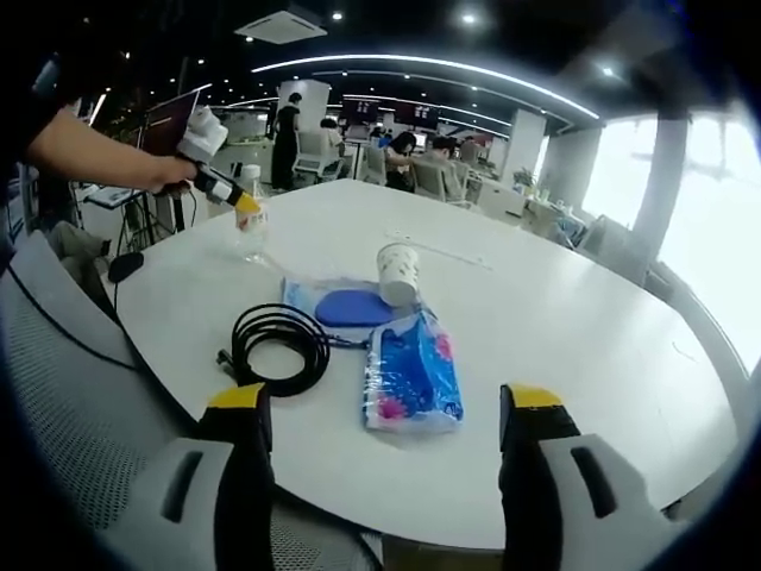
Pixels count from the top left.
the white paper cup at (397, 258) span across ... 0.056 metres.
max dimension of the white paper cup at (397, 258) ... 0.096 metres.
